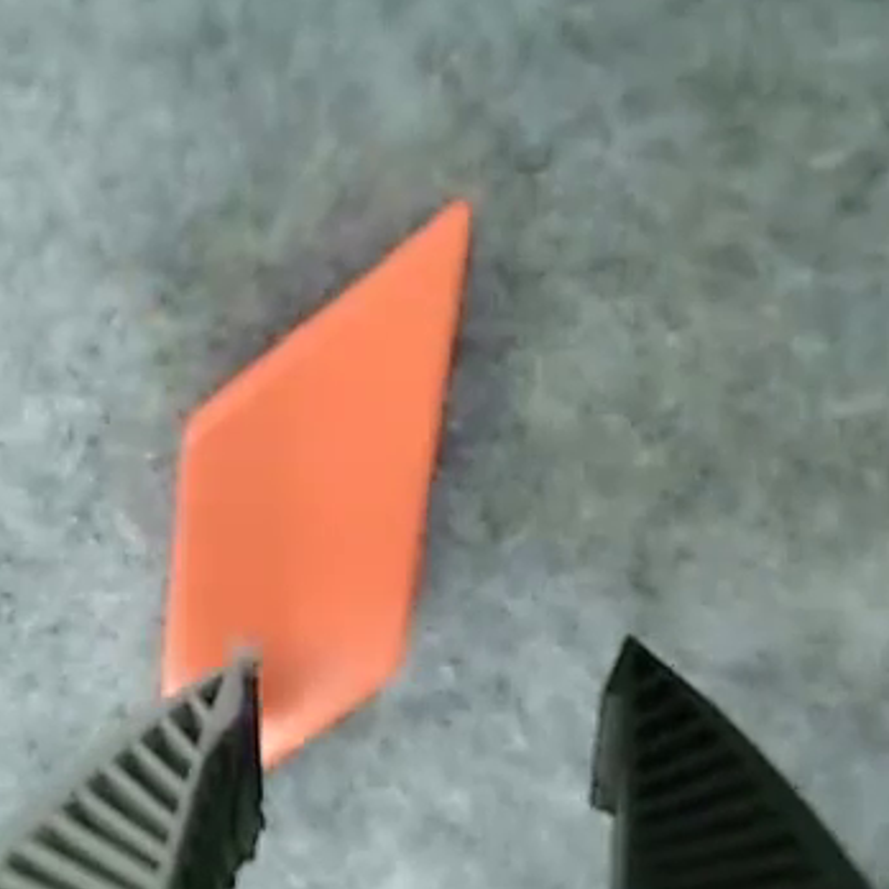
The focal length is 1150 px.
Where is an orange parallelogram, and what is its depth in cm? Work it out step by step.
Pixel: (307, 481)
Endpoints: (180, 455), (428, 492)
Apparent span = √((428 - 180)² + (492 - 455)²) = 251 px
Actual span ≈ 2.5 cm
Depth = focal length × actual span / apparent span = 1150 × 2.5 / 251 = 11.5 cm
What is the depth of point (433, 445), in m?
0.115
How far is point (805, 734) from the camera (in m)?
0.130
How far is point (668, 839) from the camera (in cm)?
9.9
